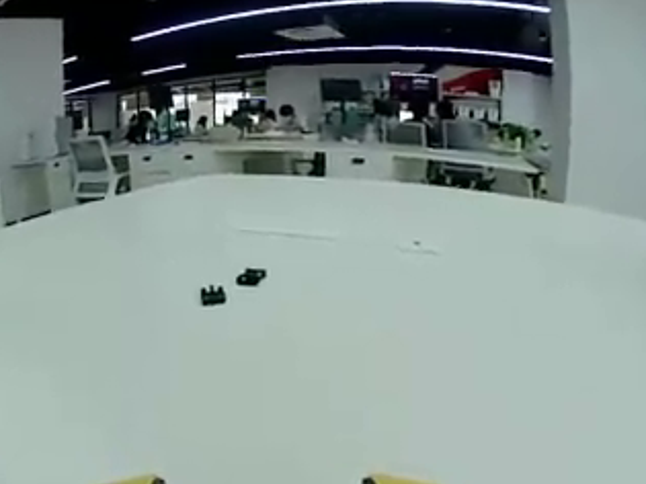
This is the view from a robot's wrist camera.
Q1. farther from camera: the spot at (185, 167) or the spot at (42, 173)?
A1. The spot at (42, 173).

Q2. distance camera the spot at (564, 163)
In centimetres, please.
A2. Approximately 235 cm.

Q3. Is the spot at (571, 78) farther from the camera than the spot at (382, 316)? True or false?
A3. True.

Q4. Which is nearest the camera out of the spot at (206, 163) and the spot at (368, 439)?
A4. The spot at (368, 439).

Q5. How distant is the spot at (368, 439) from the spot at (206, 163) (centimetres)?
A5. Approximately 295 cm.

